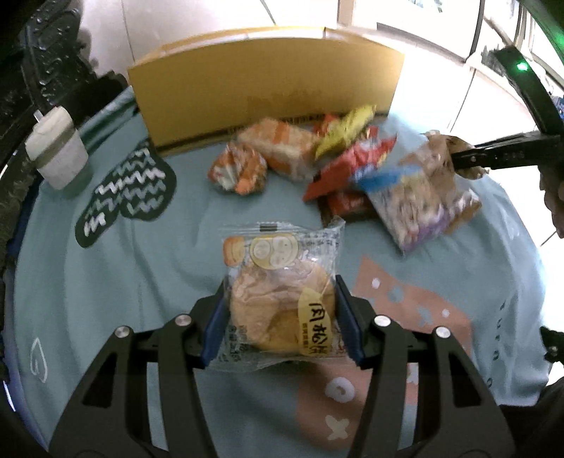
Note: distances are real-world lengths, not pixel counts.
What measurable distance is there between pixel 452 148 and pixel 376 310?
0.186m

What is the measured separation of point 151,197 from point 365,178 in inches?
7.93

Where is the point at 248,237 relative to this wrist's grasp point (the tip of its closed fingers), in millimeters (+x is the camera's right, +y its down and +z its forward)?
(-17, -28, -19)

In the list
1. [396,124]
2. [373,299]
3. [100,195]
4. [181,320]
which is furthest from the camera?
[396,124]

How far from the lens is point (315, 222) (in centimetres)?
17.7

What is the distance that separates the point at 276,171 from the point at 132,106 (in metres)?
0.314

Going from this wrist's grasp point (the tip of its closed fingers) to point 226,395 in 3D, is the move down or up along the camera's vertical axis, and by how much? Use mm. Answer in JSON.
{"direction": "down", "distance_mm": 74}

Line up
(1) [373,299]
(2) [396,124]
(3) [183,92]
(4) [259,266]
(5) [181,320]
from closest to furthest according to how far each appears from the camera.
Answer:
(5) [181,320] < (4) [259,266] < (1) [373,299] < (3) [183,92] < (2) [396,124]

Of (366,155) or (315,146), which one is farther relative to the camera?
(315,146)

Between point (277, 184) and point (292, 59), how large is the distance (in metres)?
0.133

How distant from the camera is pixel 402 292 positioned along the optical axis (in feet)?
0.469

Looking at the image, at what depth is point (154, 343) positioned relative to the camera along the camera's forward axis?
0.206 ft

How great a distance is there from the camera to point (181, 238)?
0.166m

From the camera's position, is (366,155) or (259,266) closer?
(259,266)

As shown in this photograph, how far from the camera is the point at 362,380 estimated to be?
0.353ft

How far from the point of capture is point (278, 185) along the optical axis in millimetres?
199

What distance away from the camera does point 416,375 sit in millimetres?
105

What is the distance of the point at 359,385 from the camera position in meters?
0.105

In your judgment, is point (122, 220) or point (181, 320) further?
point (122, 220)

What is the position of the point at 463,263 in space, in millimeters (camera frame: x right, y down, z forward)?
(176, 37, 152)

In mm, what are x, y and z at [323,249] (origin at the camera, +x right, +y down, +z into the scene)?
(21, 12, 107)

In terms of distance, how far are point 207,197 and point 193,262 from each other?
6.4 centimetres

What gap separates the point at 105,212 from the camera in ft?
0.593

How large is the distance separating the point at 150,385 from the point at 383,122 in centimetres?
40.5

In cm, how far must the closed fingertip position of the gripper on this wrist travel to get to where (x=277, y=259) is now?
3.3

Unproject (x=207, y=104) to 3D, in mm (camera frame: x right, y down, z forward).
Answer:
(-77, -125, 190)

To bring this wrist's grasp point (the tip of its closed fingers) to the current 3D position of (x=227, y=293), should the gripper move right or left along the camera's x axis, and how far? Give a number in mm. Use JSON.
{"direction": "left", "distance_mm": 25}
